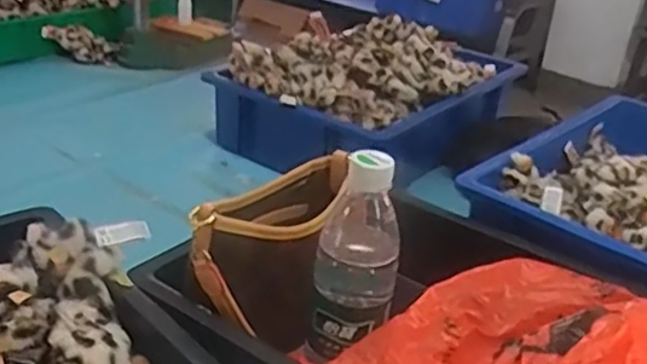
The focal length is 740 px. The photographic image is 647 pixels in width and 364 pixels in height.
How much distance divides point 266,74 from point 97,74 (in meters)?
0.447

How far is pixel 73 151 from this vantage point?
3.183 feet

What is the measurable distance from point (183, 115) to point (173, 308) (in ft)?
1.811

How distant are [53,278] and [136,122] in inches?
20.93

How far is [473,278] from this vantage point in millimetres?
653

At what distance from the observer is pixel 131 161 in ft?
3.239

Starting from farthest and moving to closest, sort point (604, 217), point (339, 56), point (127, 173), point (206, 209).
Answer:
point (339, 56)
point (127, 173)
point (604, 217)
point (206, 209)

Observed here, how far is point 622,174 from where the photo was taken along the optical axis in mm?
880

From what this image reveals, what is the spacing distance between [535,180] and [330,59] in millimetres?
361

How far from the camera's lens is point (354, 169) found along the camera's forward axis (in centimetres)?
52.9

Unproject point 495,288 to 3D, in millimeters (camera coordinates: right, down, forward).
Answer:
(151, 94, 654)

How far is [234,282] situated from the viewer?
0.589 m

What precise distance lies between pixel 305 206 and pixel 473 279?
0.178 meters

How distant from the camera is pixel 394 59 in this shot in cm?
110.1

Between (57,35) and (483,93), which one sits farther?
(57,35)

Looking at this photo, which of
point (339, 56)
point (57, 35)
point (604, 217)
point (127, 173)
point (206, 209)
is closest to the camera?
point (206, 209)

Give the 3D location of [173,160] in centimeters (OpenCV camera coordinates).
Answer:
(-20.8, -3.0, 101.8)

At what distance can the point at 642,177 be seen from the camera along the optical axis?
0.869 m

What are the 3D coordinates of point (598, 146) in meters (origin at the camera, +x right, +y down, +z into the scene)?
(0.388, -0.050, 1.053)

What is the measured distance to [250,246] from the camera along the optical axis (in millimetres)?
593

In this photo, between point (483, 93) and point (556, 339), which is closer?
point (556, 339)

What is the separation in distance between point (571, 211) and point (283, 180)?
0.381 meters

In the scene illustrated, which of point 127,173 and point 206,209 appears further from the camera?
point 127,173
